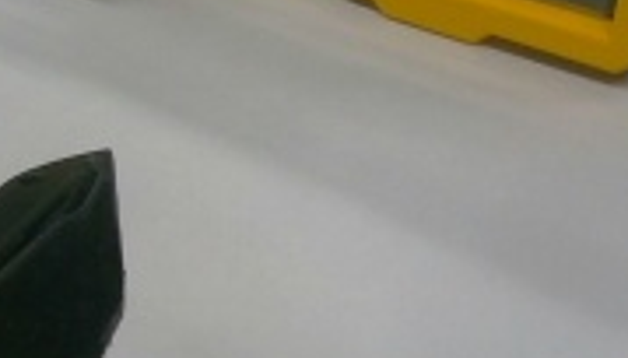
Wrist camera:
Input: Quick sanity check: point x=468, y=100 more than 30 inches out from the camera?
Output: no
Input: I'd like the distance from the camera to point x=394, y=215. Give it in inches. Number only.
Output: 10.9
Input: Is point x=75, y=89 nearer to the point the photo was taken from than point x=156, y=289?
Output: no
